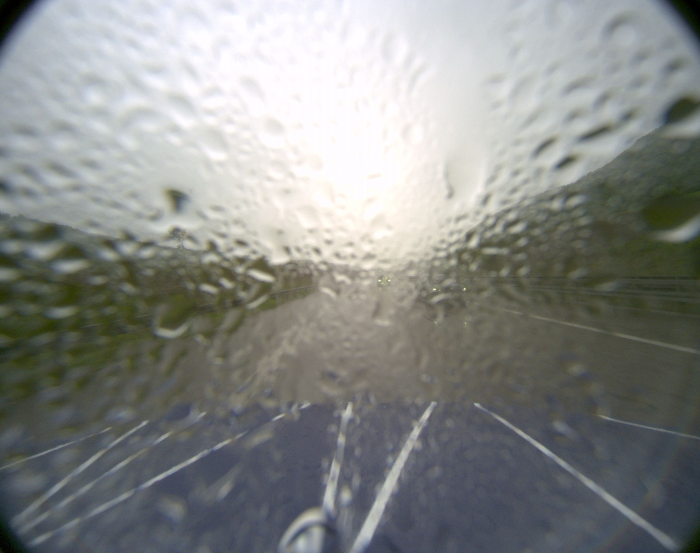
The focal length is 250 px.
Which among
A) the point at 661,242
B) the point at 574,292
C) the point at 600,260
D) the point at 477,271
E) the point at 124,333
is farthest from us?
the point at 477,271

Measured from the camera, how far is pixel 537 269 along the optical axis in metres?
47.5

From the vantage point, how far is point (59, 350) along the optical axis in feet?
13.8

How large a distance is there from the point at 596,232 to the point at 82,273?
73.5 meters

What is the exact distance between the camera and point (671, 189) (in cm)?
3781

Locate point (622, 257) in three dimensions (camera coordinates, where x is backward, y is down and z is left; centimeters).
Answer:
(-3363, -303, -3703)

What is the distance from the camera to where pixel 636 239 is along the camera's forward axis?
3766 centimetres

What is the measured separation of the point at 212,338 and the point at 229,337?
0.50 m

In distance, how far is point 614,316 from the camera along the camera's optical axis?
1042cm

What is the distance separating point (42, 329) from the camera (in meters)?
7.01

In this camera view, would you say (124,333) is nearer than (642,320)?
Yes

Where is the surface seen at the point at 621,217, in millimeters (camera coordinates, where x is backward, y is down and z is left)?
(-50552, -12759, -55580)

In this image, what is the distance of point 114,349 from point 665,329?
18.0 meters

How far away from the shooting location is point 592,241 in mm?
46694

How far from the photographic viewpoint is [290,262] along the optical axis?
153 ft

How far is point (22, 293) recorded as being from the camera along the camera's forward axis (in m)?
7.79

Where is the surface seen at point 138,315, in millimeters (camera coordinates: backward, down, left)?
(-9937, 1457, 8616)

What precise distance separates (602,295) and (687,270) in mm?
26812

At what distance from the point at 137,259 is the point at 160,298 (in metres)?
69.6

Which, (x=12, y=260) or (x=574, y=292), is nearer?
(x=574, y=292)

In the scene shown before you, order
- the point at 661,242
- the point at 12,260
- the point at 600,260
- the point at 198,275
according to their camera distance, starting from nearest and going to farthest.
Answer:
the point at 198,275 < the point at 661,242 < the point at 600,260 < the point at 12,260

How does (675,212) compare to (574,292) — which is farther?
(675,212)

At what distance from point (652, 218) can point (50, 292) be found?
70888 millimetres
